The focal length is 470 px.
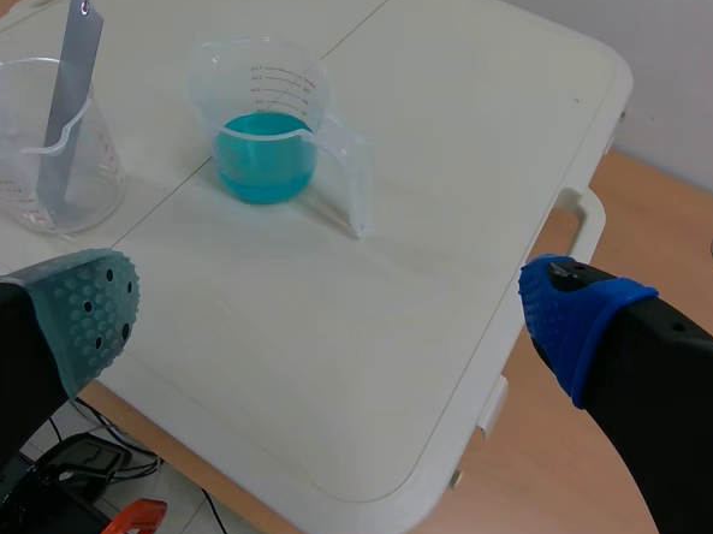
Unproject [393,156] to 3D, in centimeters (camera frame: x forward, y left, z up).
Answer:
(40.1, -3.2, 9.4)

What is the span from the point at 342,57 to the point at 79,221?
277mm

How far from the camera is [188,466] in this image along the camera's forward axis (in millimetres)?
292

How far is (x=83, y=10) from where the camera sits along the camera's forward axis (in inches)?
10.37

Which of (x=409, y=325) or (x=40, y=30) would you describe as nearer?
(x=409, y=325)

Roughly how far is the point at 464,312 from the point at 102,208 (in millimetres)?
275

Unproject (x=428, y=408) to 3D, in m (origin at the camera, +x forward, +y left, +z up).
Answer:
(0.305, -0.047, -0.091)

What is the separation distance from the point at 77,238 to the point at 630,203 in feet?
2.25

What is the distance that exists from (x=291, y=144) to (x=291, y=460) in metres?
0.20

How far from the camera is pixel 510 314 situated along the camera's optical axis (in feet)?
1.12

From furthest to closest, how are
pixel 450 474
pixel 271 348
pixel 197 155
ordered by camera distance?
pixel 197 155
pixel 271 348
pixel 450 474

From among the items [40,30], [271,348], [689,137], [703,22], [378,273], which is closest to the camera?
[271,348]

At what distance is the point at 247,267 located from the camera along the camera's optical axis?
341 mm

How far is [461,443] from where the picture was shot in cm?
29.6

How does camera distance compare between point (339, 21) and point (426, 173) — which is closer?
point (426, 173)

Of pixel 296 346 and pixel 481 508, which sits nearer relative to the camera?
pixel 296 346

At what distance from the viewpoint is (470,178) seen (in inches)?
15.69

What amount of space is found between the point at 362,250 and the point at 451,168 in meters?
0.12

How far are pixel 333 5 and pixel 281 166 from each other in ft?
0.86

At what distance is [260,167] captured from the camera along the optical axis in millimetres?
330

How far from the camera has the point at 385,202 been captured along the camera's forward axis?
379 millimetres

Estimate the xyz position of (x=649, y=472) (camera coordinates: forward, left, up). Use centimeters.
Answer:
(7.6, -4.8, -3.4)

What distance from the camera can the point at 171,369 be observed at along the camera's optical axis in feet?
0.99
